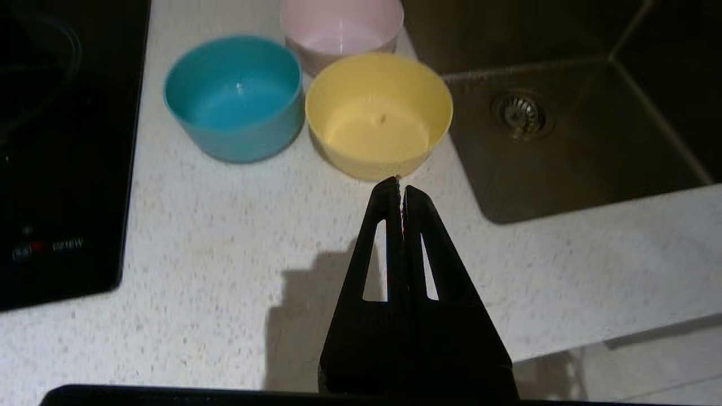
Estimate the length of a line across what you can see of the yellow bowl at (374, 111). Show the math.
True size ≈ 11.7 cm
Opposite edges: (333, 165), (415, 60)
Size in the image = √((415 − 333)² + (165 − 60)²) = 133 px
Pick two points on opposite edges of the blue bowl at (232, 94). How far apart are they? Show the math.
True size ≈ 11.5 cm
Opposite edges: (229, 36), (237, 162)
Size in the image = √((237 − 229)² + (162 − 36)²) = 126 px
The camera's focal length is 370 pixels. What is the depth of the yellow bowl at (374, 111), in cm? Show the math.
Distance from the camera = focal length × true size ÷ size in the image = 370 × 11.7 ÷ 133 = 32.5 cm
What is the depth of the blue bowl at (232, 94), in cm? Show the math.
Distance from the camera = focal length × true size ÷ size in the image = 370 × 11.5 ÷ 126 = 33.8 cm
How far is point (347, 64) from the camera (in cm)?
33.4
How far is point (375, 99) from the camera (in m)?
0.348
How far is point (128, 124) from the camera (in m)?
0.333
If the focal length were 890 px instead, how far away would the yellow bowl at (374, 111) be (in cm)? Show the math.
Distance from the camera = focal length × true size ÷ size in the image = 890 × 11.7 ÷ 133 = 78.3 cm
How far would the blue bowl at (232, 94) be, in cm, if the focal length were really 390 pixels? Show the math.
Distance from the camera = focal length × true size ÷ size in the image = 390 × 11.5 ÷ 126 = 35.6 cm
